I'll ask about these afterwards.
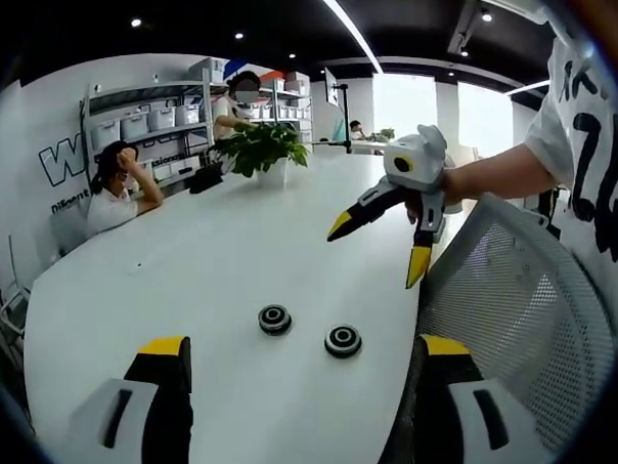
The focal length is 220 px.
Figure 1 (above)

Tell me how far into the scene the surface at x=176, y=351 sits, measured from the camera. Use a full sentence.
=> The depth of the surface at x=176, y=351 is 7.6 centimeters.
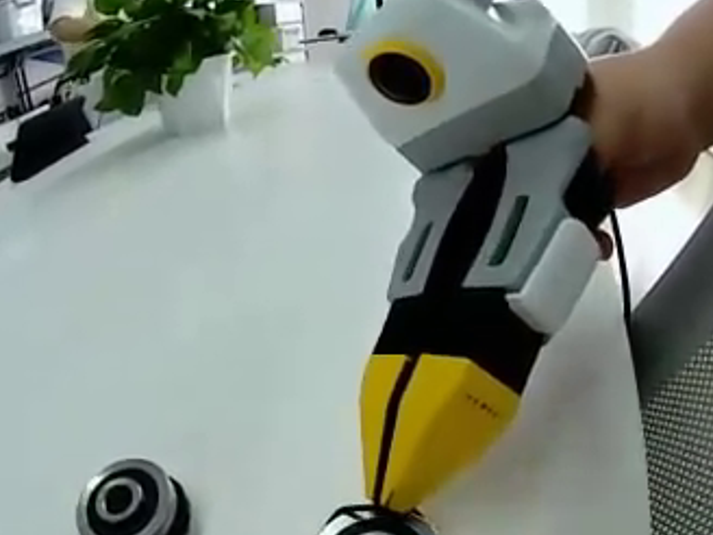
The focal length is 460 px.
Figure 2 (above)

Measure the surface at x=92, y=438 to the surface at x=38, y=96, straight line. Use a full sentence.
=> Taking depth into account, the surface at x=92, y=438 and the surface at x=38, y=96 are 296.4 centimeters apart.
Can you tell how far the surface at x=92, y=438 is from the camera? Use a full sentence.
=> In this image, the depth of the surface at x=92, y=438 is roughly 18.4 centimeters.
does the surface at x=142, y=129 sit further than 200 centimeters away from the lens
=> No.
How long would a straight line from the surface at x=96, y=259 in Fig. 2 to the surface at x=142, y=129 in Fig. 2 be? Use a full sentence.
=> Going straight from the surface at x=96, y=259 in Fig. 2 to the surface at x=142, y=129 in Fig. 2 covers 68.4 centimeters.
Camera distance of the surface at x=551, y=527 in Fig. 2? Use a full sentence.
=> Seen from the camera, the surface at x=551, y=527 in Fig. 2 lies at a depth of 13.0 centimeters.
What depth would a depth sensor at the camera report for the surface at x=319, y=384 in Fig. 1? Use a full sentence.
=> The distance between the lens and the surface at x=319, y=384 in Fig. 1 is 19.5 centimeters.
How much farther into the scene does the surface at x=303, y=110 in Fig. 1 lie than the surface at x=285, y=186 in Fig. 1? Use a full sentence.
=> Subtracting the depth of the surface at x=285, y=186 in Fig. 1 from that of the surface at x=303, y=110 in Fig. 1 gives 303.1 centimeters.
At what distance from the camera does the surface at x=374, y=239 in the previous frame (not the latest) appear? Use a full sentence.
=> The distance between the lens and the surface at x=374, y=239 in the previous frame (not the latest) is 47.3 centimeters.
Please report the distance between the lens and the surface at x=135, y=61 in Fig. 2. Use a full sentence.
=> Along the camera's viewing axis, the surface at x=135, y=61 in Fig. 2 is 64.1 centimeters out.
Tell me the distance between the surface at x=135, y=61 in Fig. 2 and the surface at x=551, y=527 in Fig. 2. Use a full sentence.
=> distance from the surface at x=135, y=61 in Fig. 2 to the surface at x=551, y=527 in Fig. 2 is roughly 79.6 centimeters
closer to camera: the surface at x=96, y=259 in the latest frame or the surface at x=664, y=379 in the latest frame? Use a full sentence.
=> Of the surface at x=96, y=259 in the latest frame and the surface at x=664, y=379 in the latest frame, the lower depth value goes to the surface at x=664, y=379 in the latest frame.
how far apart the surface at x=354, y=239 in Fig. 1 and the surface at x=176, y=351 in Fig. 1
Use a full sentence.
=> The real-world distance between the surface at x=354, y=239 in Fig. 1 and the surface at x=176, y=351 in Fig. 1 is approximately 43.7 centimeters.
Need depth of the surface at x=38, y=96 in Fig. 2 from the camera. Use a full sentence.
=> The estimated depth of the surface at x=38, y=96 in Fig. 2 from the camera is 219.2 centimeters.
